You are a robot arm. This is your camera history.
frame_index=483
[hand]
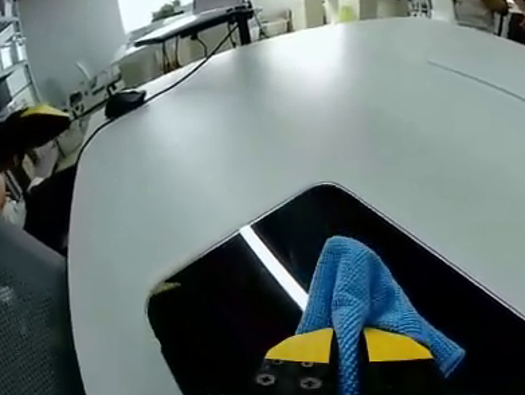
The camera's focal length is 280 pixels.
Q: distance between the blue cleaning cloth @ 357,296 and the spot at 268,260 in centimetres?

6.9 centimetres.

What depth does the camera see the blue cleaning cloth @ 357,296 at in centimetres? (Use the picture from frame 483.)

10.6 centimetres.

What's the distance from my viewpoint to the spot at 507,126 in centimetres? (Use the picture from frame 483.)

21.2 centimetres.

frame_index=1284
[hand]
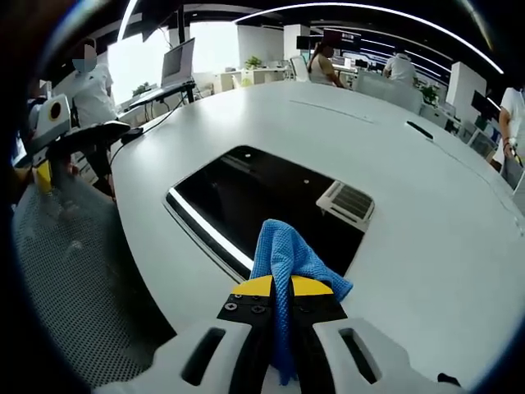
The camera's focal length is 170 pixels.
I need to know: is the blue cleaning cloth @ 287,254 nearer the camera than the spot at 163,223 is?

Yes.

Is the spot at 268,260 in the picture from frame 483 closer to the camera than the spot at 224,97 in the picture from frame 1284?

Yes.

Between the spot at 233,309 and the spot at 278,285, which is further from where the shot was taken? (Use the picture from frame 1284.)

The spot at 278,285.

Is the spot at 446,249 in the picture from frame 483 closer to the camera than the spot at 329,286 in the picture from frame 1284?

No.

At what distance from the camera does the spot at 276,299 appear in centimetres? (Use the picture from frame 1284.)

8.9 centimetres.

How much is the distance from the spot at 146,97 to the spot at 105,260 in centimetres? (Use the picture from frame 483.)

41.2 centimetres.

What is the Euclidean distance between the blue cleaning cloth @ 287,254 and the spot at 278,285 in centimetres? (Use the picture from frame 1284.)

2.3 centimetres.

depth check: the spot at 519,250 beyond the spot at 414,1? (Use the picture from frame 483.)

No.

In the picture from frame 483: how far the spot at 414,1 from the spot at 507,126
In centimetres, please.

423.8 centimetres.

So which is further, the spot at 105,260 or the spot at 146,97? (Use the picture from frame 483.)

The spot at 146,97.

